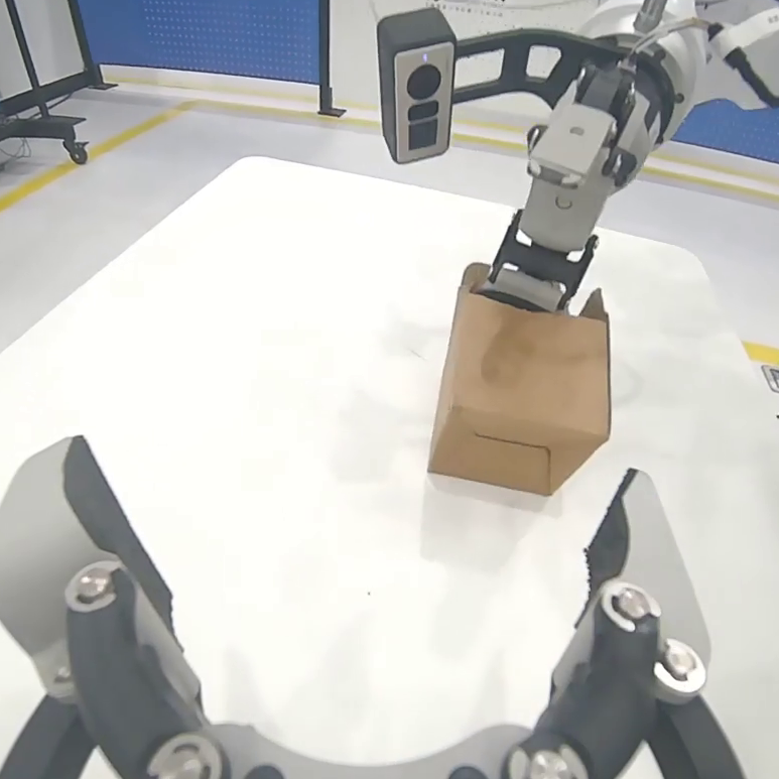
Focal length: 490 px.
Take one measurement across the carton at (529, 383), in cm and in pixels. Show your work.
Physical span ≈ 10.6 cm
Endpoints: (509, 488), (543, 313)
Span in the image = √((543 − 509)² + (488 − 313)²) = 178 px
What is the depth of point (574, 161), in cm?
19.4
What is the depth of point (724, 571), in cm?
28.3
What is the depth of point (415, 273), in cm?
47.3
